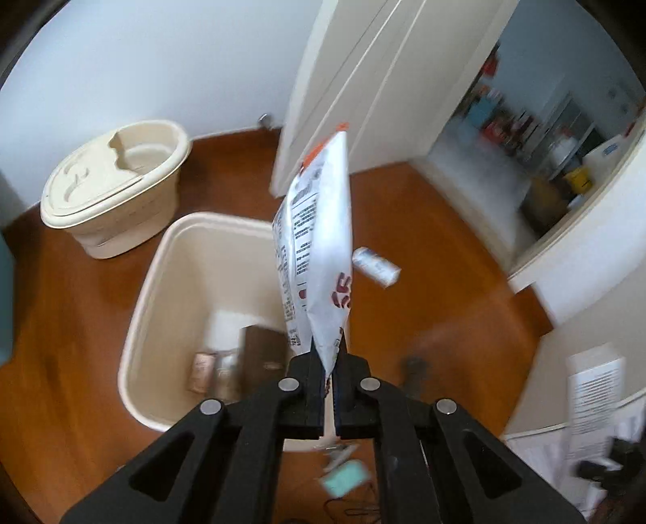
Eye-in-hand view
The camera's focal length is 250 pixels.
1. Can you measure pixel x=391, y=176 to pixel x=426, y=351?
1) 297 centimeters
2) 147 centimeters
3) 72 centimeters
3)
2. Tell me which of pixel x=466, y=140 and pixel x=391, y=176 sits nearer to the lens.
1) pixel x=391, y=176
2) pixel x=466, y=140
1)
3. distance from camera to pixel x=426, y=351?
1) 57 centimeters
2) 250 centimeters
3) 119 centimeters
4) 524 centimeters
1)
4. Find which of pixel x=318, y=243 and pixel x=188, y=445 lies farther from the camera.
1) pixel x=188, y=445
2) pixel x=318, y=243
2)
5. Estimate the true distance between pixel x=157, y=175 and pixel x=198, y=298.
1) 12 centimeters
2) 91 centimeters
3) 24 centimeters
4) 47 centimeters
3)
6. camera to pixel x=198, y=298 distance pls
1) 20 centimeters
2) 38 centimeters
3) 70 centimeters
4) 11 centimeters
2)
